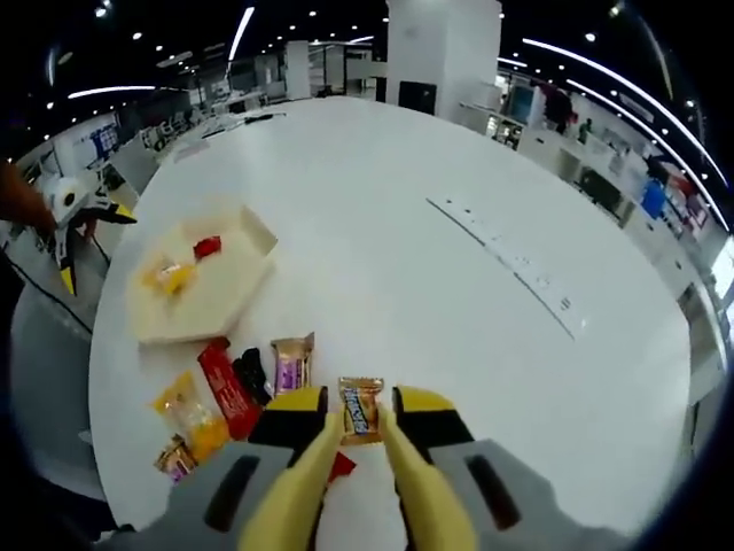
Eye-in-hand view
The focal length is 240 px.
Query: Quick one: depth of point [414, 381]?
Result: Estimated at 0.180 m.
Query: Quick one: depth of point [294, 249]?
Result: Estimated at 0.278 m.
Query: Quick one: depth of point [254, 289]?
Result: Estimated at 0.234 m.
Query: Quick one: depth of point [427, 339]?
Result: Estimated at 0.205 m.
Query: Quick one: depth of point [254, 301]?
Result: Estimated at 0.228 m.
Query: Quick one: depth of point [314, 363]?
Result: Estimated at 0.190 m.
